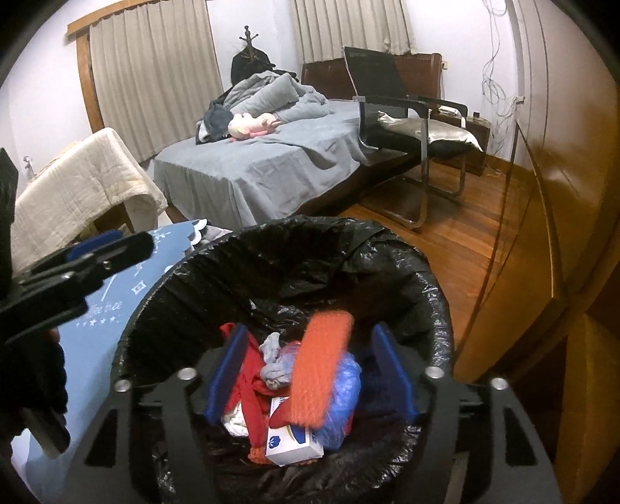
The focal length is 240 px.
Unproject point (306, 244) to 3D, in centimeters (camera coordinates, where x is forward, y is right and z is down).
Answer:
(31.3, -0.5, -2.6)

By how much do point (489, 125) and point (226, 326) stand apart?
234.4cm

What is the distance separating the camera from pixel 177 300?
0.274 meters

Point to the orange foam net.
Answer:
(322, 368)

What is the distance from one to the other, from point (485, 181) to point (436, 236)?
1061 millimetres

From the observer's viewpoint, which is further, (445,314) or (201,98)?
(201,98)

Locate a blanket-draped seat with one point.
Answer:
(78, 186)

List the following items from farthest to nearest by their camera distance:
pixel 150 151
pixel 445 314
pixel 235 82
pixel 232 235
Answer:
pixel 235 82, pixel 150 151, pixel 232 235, pixel 445 314

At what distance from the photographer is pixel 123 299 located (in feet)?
0.909

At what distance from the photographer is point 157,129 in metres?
1.899

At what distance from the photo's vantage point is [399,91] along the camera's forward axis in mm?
1050

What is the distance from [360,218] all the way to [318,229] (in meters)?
0.987

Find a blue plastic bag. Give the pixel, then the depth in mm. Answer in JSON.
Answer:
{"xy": [345, 392], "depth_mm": 205}

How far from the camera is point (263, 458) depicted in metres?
0.212

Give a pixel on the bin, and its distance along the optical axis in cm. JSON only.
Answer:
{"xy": [302, 229], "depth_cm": 30.4}

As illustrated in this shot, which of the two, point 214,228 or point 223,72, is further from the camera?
point 223,72

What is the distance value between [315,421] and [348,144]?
1.190 m

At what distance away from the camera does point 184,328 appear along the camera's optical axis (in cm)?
27.4

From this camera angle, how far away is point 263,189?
858 millimetres

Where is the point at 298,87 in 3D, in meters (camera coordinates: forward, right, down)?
(1.355, -0.082, -1.266)

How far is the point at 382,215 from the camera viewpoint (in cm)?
122.6
